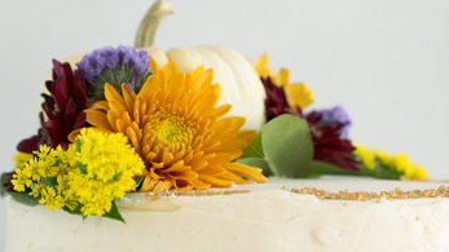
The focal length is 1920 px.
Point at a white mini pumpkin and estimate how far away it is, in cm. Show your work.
Position in the image: (211, 58)
Edges: (144, 17), (265, 116)
Size in pixels = sqrt((265 - 144)^2 + (116 - 17)^2) = 156 px
True size: about 6.2 cm
Depth = focal length * true size / size in pixels = 1920 * 6.2 / 156 = 76.3 cm
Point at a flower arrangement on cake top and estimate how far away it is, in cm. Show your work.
Position in the image: (179, 127)
Edges: (20, 144), (419, 168)
Size in pixels = sqrt((419 - 20)^2 + (168 - 144)^2) = 400 px
True size: about 14.5 cm
Depth = focal length * true size / size in pixels = 1920 * 14.5 / 400 = 69.6 cm
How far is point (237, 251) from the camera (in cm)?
67.9
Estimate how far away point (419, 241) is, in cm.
69.1
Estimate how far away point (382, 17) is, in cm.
96.3
